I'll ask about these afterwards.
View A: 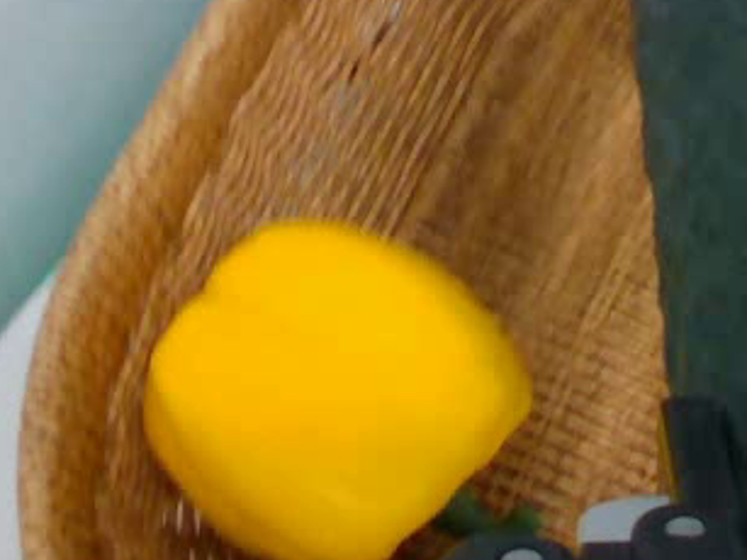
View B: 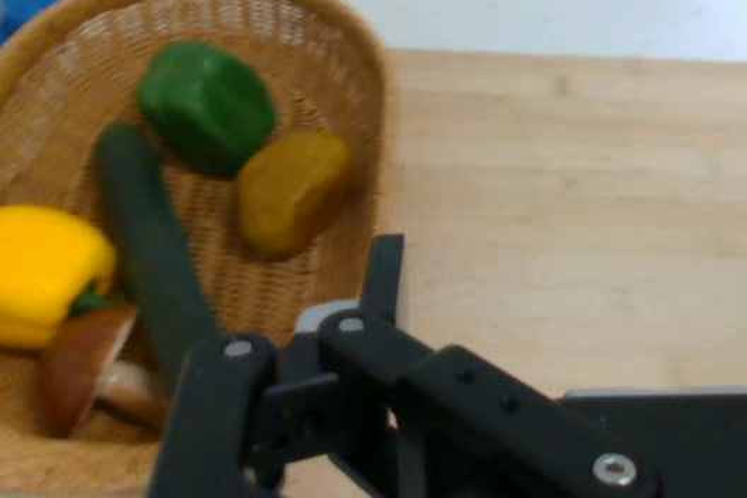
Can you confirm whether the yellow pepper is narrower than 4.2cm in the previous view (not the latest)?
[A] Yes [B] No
[B] No
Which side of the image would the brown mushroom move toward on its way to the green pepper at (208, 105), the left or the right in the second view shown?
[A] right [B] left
[A] right
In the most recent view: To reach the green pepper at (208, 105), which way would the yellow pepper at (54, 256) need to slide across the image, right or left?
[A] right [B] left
[A] right
